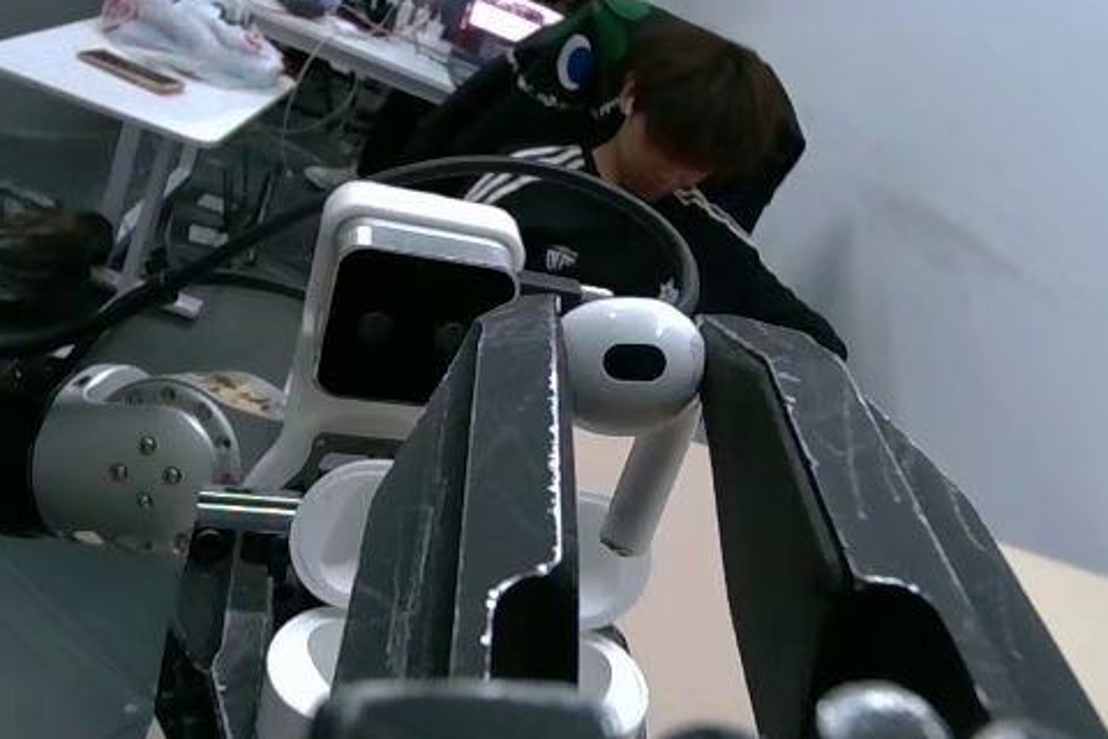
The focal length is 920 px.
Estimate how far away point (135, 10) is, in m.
1.59
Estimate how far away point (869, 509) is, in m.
0.06
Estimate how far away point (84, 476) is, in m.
0.28
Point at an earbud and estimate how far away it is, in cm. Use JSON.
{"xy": [633, 349], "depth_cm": 9.0}
